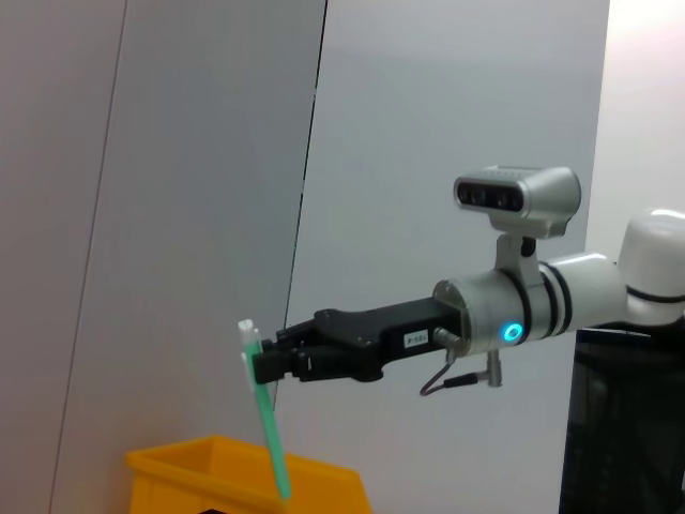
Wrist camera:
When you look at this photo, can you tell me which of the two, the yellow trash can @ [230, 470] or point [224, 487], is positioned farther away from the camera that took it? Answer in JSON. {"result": "yellow trash can @ [230, 470]"}
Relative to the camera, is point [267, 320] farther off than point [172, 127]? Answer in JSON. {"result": true}
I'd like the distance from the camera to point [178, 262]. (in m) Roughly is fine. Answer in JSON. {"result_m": 0.70}
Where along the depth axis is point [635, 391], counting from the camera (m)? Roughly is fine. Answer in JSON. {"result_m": 1.82}
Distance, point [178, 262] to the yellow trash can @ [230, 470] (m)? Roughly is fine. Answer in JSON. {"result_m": 0.23}
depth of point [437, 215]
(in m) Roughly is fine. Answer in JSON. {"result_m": 0.91}
